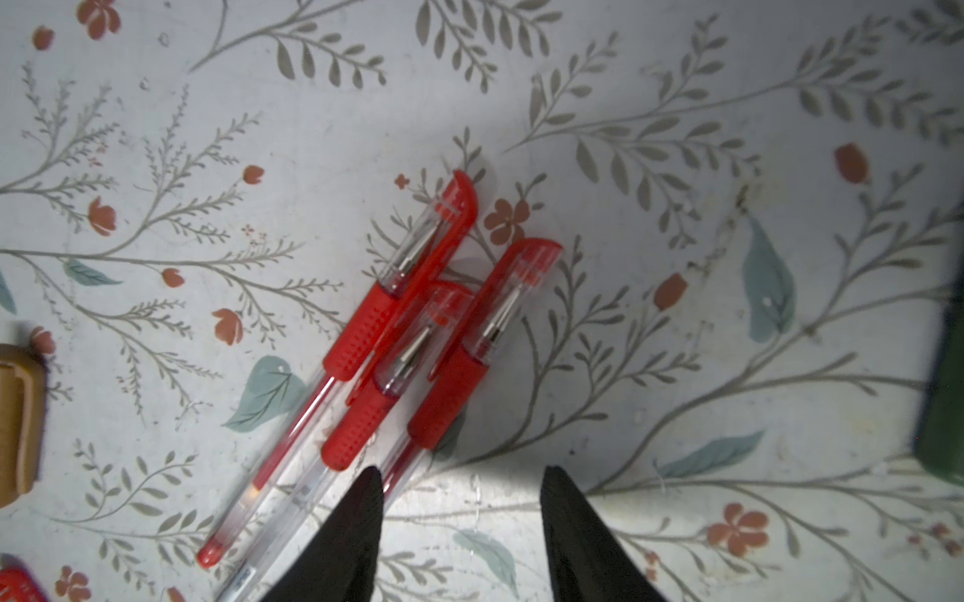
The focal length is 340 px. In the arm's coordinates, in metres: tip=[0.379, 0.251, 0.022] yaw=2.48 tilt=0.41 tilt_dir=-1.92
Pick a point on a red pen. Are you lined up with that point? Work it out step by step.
Red pen: at (416, 264)
Going straight down, the gripper lands at: (474, 465)
Offset right in the image ≈ -0.015 m
Offset up in the image ≈ 0.058 m
Image right, in the arm's axes = (cos(yaw), sin(yaw)) = (cos(2.48), sin(2.48)) = (-0.789, 0.614)
Image up, in the arm's axes = (-sin(yaw), cos(yaw)) = (-0.614, -0.789)
Move = offset right · image right + offset up · image up = -0.015 · (-0.789, 0.614) + 0.058 · (-0.614, -0.789) = (-0.024, -0.055) m
Target = tip + move = (0.379, 0.251) + (-0.024, -0.055) = (0.355, 0.196) m
Distance to move = √((-0.024)² + (-0.055)²) = 0.060 m
Lined up (within 0.02 m)? 0.060 ≥ 0.02, so no
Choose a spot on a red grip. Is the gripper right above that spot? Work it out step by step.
Red grip: at (463, 372)
Going straight down, the gripper lands at: (474, 465)
Offset right in the image ≈ -0.002 m
Offset up in the image ≈ 0.030 m
Image right, in the arm's axes = (cos(yaw), sin(yaw)) = (cos(2.48), sin(2.48)) = (-0.789, 0.614)
Image up, in the arm's axes = (-sin(yaw), cos(yaw)) = (-0.614, -0.789)
Move = offset right · image right + offset up · image up = -0.002 · (-0.789, 0.614) + 0.030 · (-0.614, -0.789) = (-0.017, -0.025) m
Target = tip + move = (0.379, 0.251) + (-0.017, -0.025) = (0.362, 0.226) m
Distance to move = √((-0.017)² + (-0.025)²) = 0.030 m
Lined up (within 0.02 m)? 0.030 ≥ 0.02, so no
